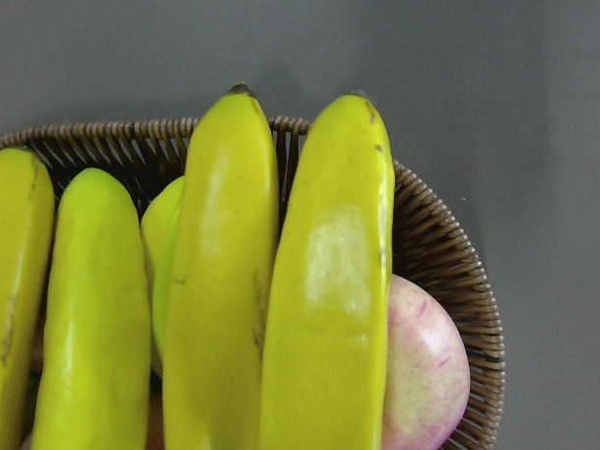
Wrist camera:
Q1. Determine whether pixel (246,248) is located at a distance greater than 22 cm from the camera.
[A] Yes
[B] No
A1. [B]

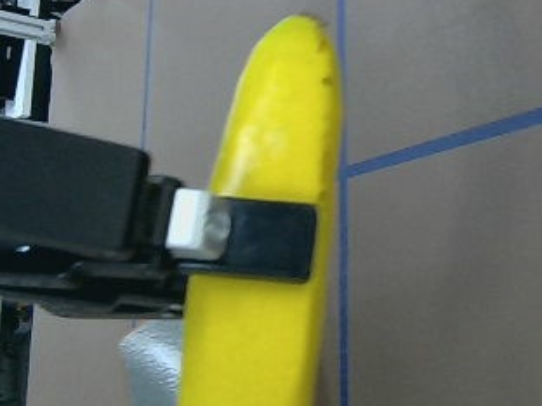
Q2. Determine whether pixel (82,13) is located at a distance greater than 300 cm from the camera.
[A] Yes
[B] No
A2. [B]

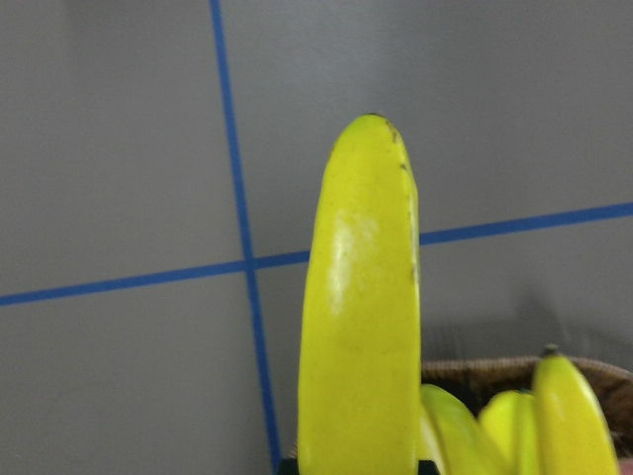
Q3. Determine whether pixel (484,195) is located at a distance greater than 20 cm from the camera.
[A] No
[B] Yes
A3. [B]

